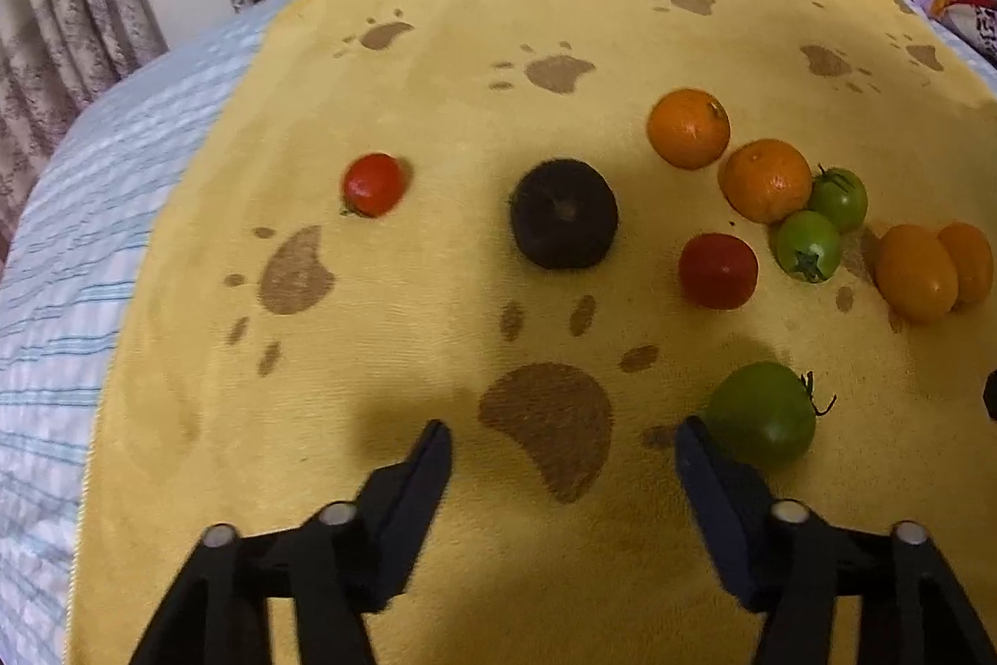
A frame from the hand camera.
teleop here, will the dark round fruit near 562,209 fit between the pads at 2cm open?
No

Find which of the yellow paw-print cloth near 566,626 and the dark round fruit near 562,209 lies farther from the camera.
Looks like the dark round fruit.

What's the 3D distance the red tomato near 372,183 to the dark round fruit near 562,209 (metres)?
~0.079m

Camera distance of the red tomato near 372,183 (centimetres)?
Approximately 15.9cm.

